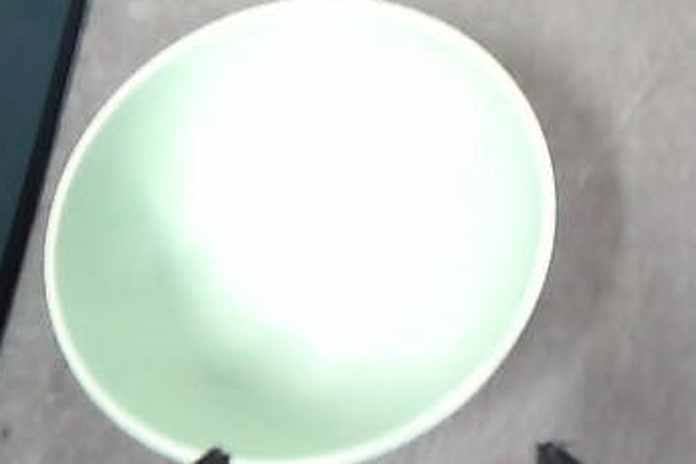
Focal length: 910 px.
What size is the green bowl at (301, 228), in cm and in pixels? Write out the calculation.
Real size ≈ 13.6 cm
Edge pixels: (116, 420), (484, 52)
Size in the image = √((484 − 116)² + (420 − 52)²) = 520 px
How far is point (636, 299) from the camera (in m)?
0.271
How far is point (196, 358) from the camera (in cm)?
27.8
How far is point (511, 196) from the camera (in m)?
0.252
